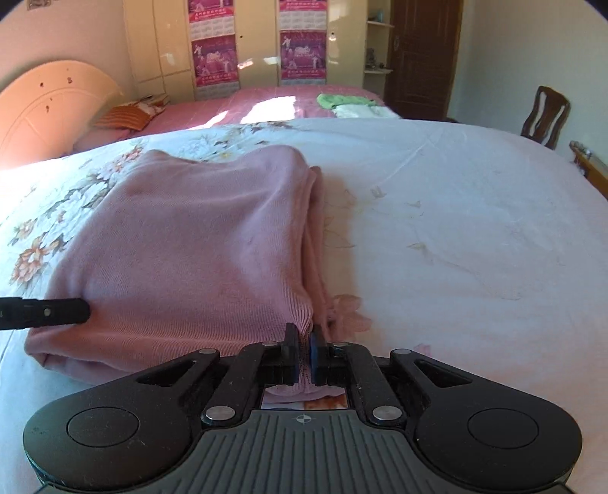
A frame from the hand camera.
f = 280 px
[request] From the camera's point of view, how much farther is point (x=459, y=166) than the pink knit garment seen at (x=198, y=247)? [metres]
[reply] 0.185 m.
[request] From the camera's point of view, how much farther is the floral bedsheet seen at (x=456, y=198) than point (x=226, y=308)? [metres]
[reply] 0.157 m.
[request] From the camera's point of view, how much farther is point (x=484, y=347) than point (x=97, y=333)? [metres]
[reply] 0.041 m.
[request] From the camera's point of view, how much farther is point (x=235, y=181) than point (x=140, y=337)? [metres]
[reply] 0.131 m.
[request] From the camera, how far is point (x=529, y=199)? [metres]
[reply] 0.326 m.
[request] If you stretched a string from the floral bedsheet seen at (x=456, y=198) straight to the pink knit garment seen at (x=198, y=247), how long would it be? [metres]
[reply] 0.307 m.
